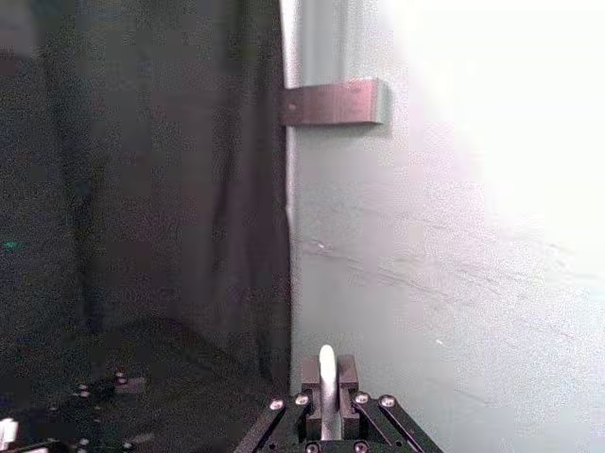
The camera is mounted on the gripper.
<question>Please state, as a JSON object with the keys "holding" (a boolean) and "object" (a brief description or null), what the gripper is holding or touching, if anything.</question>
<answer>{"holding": true, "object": "slender white item with a rounded tip"}</answer>
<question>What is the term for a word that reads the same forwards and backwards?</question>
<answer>A palindrome.</answer>
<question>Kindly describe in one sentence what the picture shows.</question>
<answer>The picture shows a black robotic gripper at the bottom edge, facing a pale wall or panel with dark fabric hanging to the left.</answer>
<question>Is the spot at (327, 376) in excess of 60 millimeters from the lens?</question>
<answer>Yes</answer>
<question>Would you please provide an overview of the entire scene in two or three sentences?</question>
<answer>The left side of the scene is dark, with black fabric hanging in folds, while the right side is occupied by a pale, lightly scuffed surface that is very bright towards the upper right. A rectangular bracket-like piece projects near the boundary between the two. A black gripper with visible screws is at the bottom, and some dark, indistinct items lie at the lower left.</answer>
